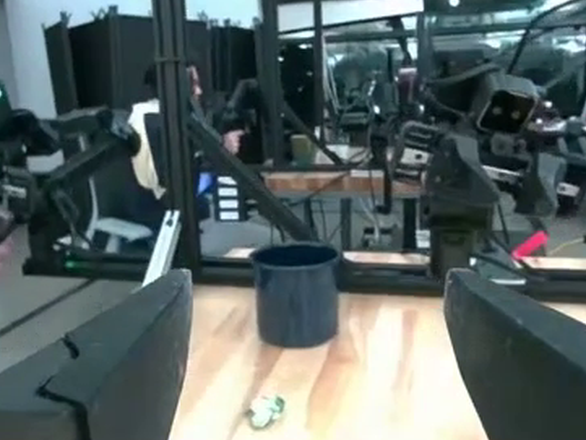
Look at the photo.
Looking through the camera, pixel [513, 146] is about 0.49 metres away.
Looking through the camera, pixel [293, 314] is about 0.54 metres away.
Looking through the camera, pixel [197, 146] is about 0.71 metres away.
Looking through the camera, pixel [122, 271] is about 0.78 metres away.
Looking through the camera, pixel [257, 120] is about 2.10 metres away.
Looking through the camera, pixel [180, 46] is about 0.67 metres away.
